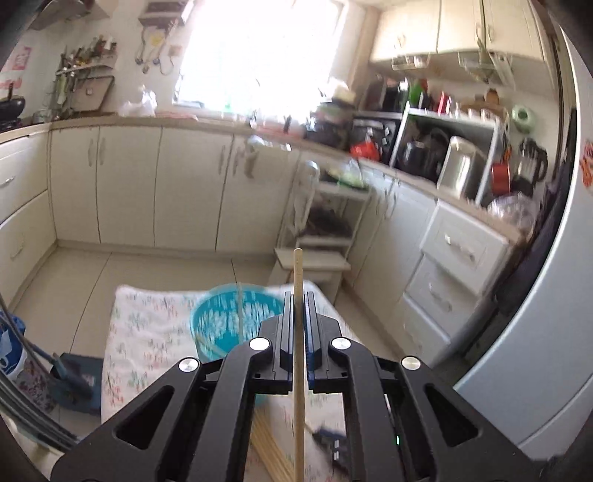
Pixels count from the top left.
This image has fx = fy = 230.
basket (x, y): (222, 318)
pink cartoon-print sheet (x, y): No pink cartoon-print sheet in view.
